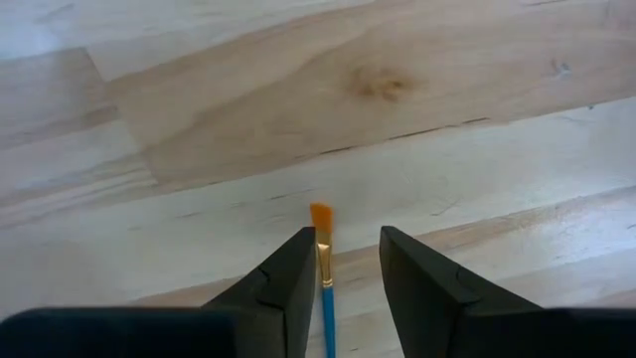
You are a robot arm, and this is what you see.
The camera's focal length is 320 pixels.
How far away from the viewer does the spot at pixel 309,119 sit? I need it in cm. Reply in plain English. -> The camera is 9.3 cm from the spot at pixel 309,119.
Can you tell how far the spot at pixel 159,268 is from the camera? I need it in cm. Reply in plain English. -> The spot at pixel 159,268 sits about 11.8 cm away.
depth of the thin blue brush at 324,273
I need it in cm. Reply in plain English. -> It's roughly 13.3 cm from the lens.
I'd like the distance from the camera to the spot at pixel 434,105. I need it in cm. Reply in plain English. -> I'd estimate 9.6 cm.
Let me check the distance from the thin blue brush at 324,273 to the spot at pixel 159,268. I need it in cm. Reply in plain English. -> Roughly 6.3 cm.
